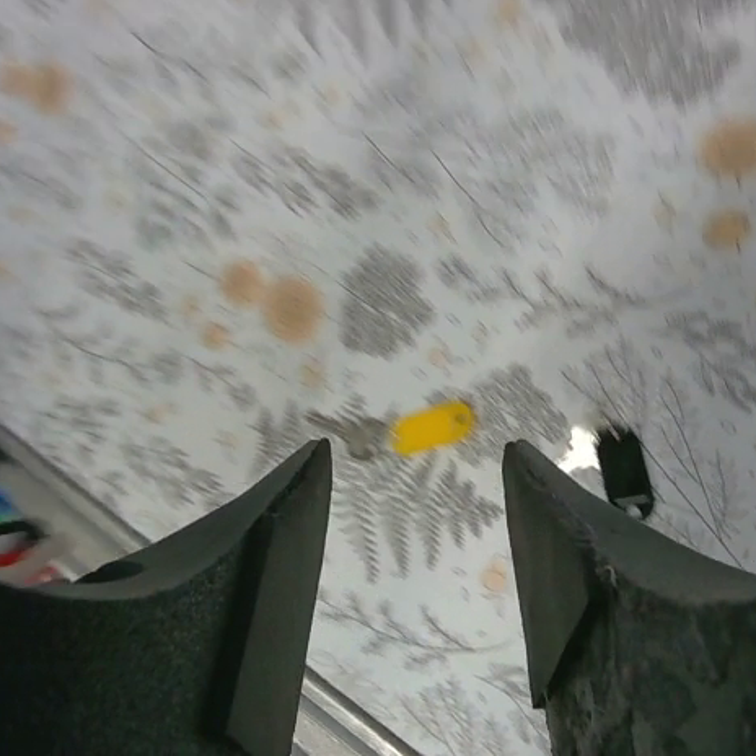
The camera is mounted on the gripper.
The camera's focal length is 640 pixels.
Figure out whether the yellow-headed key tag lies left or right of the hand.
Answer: Right.
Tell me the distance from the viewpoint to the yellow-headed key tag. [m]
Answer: 0.345 m.
